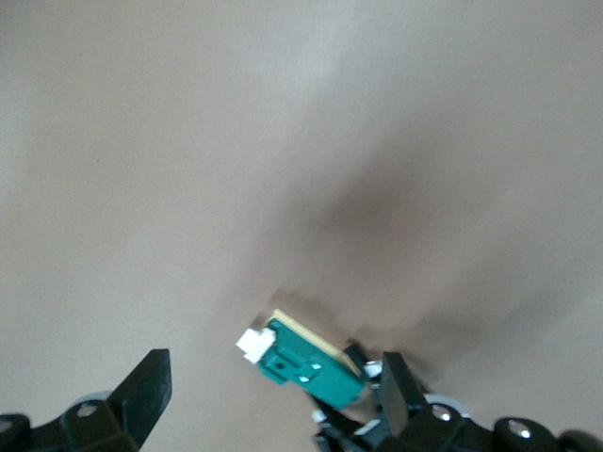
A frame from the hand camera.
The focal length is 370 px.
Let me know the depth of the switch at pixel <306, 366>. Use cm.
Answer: I'd estimate 35.8 cm.
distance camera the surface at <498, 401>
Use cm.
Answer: Its depth is about 39.0 cm.
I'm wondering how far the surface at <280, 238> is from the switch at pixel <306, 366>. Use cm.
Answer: They're about 12.9 cm apart.
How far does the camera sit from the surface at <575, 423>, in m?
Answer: Somewhere near 0.388 m.
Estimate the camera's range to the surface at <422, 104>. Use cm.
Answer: That's 30.2 cm.
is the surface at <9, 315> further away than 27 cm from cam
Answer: Yes
